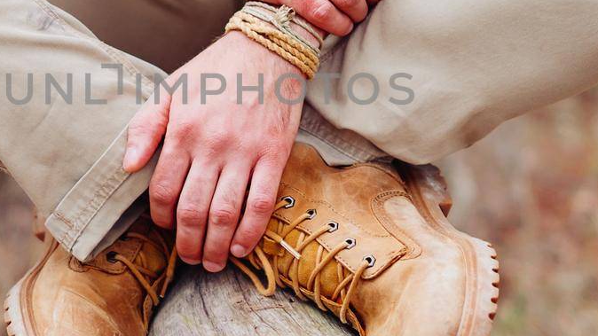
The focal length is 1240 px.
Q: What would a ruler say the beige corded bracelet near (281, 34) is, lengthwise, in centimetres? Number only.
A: 6.8
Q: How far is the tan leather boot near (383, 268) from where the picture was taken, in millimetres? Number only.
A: 844
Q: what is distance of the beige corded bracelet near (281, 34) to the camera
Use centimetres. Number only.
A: 90.3
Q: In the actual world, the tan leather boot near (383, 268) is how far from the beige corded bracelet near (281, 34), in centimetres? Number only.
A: 18.5
